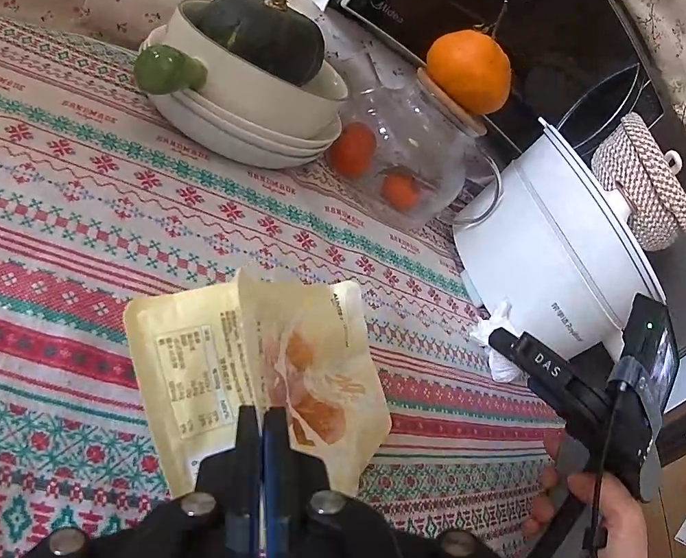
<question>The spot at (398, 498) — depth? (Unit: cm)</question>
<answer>20.9</answer>
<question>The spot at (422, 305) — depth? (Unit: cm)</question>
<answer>34.5</answer>
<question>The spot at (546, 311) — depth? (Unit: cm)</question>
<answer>36.7</answer>
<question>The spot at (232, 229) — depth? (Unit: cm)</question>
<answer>24.5</answer>
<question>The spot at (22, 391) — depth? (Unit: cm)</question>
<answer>11.5</answer>
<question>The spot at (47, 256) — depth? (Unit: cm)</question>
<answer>15.2</answer>
